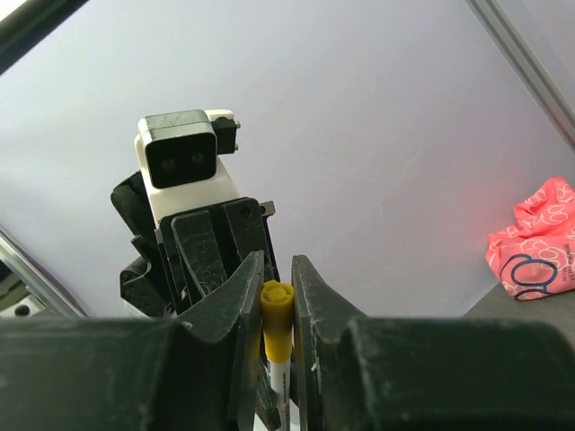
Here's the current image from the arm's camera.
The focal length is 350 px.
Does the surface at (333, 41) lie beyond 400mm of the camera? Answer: yes
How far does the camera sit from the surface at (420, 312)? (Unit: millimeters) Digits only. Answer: 769
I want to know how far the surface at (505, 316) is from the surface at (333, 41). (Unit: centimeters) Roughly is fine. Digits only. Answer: 59
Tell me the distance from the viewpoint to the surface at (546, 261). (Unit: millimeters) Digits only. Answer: 566
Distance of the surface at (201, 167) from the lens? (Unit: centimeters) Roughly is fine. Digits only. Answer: 22
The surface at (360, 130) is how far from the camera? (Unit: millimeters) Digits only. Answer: 717
